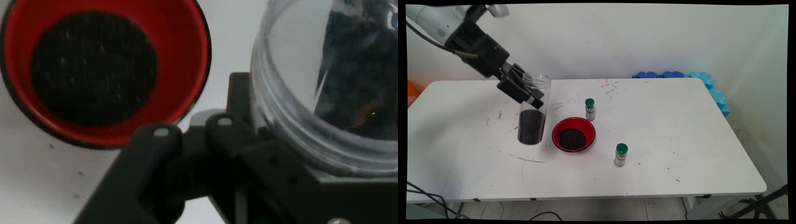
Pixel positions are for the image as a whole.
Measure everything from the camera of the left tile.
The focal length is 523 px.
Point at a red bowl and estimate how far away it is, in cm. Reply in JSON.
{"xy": [102, 46], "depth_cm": 43.5}
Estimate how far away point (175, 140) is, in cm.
13.8
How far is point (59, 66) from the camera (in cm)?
41.2
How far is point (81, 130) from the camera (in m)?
0.395
